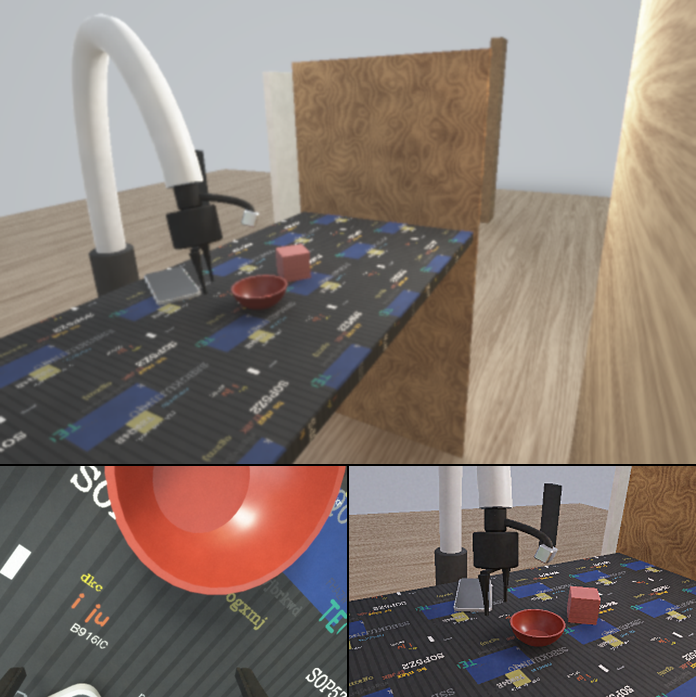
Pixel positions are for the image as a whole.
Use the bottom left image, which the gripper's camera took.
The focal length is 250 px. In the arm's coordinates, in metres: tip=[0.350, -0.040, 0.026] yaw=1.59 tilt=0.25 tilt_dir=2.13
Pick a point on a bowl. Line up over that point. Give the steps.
Bowl: pixel (222, 500)
Spot straight below the gripper: (124, 645)
Offset right in the picture ≈ 0.049 m
Offset up in the picture ≈ 0.076 m
Picture right, in the arm's axes = (cos(yaw), sin(yaw)) = (cos(1.59), sin(1.59)) = (-0.019, 1.000)
Picture up, in the arm's axes = (-sin(yaw), cos(yaw)) = (-1.000, -0.019)
Move = offset right × picture right + offset up × picture up = 0.049 × (-0.019, 1.000) + 0.076 × (-1.000, -0.019) = (-0.077, 0.048) m
Goal = tip + move = (0.350, -0.040) + (-0.077, 0.048) = (0.273, 0.008) m
Distance to move = √((-0.077)² + 0.048²) = 0.091 m
Lined up to begin with (within 0.02 m)? 0.091 ≥ 0.02, so no
